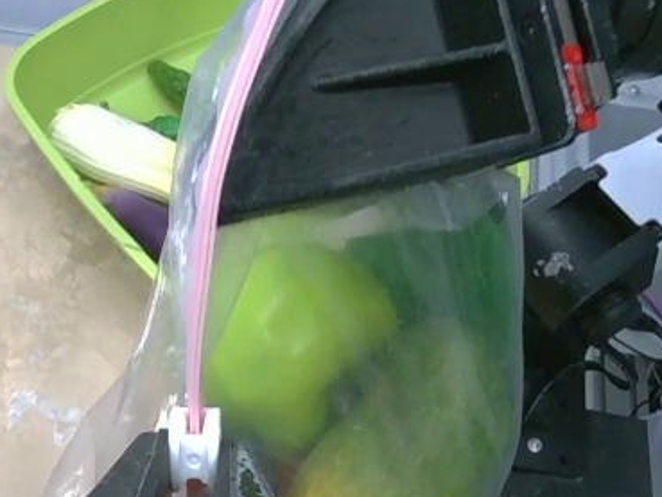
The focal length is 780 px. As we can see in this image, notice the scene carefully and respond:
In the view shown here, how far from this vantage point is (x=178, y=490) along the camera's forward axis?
0.13m

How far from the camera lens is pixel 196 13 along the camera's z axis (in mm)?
690

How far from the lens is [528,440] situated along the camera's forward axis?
0.52 m

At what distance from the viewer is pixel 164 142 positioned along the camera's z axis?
1.982 feet

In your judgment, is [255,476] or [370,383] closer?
[255,476]

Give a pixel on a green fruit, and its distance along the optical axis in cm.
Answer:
[289, 322], 18.1 cm

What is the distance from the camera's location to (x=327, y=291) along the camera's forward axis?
0.615 ft

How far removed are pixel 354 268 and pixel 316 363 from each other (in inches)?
0.98

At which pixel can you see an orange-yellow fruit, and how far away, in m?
(397, 483), 0.202 m

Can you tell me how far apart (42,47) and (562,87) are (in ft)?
1.67

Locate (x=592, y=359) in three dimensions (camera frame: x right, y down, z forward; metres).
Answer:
(0.181, 0.079, 0.561)

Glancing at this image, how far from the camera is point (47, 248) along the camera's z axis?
0.58 meters

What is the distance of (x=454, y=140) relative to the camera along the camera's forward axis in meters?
0.19

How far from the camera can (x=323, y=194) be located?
0.17 m

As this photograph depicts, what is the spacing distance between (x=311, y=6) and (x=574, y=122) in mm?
65

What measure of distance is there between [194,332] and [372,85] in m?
0.07

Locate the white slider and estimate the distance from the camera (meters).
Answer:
(191, 444), 0.133 meters

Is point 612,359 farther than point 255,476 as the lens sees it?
Yes

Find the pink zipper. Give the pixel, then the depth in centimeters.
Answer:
[216,158], 14.9 centimeters

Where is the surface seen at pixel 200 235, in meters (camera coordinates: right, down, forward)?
(-0.025, -0.002, 0.144)

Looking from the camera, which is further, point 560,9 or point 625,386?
point 625,386
